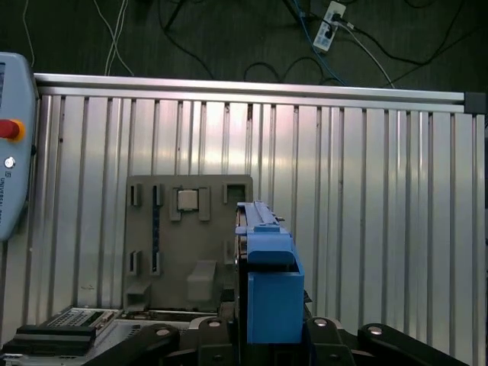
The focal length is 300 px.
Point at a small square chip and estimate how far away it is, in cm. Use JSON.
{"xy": [188, 200], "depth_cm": 49.3}
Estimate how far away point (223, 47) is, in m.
1.38
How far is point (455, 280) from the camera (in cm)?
51.7
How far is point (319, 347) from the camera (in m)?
0.09
